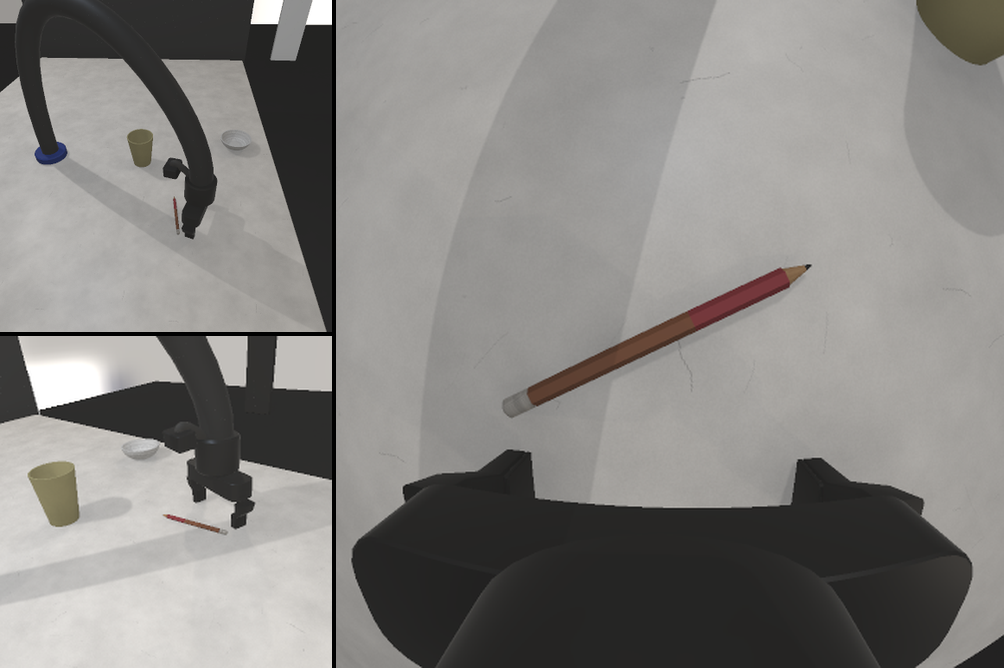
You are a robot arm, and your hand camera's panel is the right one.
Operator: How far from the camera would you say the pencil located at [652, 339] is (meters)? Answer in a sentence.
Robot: From the viewpoint of this photo, the pencil located at [652, 339] is 0.118 m away.
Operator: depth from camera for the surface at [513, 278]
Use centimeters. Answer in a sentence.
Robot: The surface at [513, 278] lies at roughly 12.4 cm from the camera.
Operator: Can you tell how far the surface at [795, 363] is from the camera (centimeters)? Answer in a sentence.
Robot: From the lens, the surface at [795, 363] is about 12.4 cm away.
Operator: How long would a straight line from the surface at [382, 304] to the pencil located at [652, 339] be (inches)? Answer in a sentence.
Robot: The 3D distance between the surface at [382, 304] and the pencil located at [652, 339] comes to 4.4 in.
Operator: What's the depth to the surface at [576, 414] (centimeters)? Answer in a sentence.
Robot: Along the camera's viewing axis, the surface at [576, 414] is 12.6 cm out.
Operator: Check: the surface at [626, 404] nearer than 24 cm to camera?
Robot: Yes.
